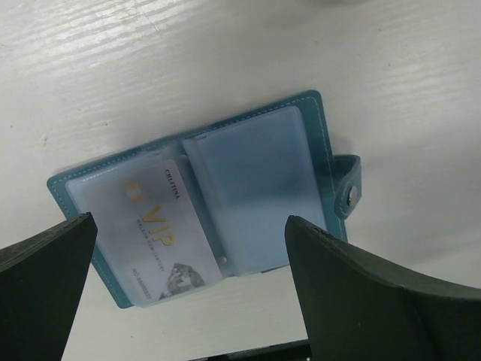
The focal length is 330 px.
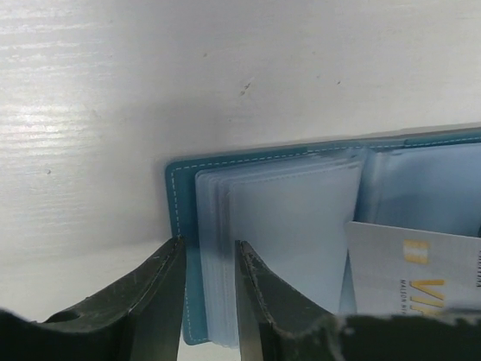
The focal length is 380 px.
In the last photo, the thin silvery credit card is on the right.
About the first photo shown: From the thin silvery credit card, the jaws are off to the right as seen in the photo.
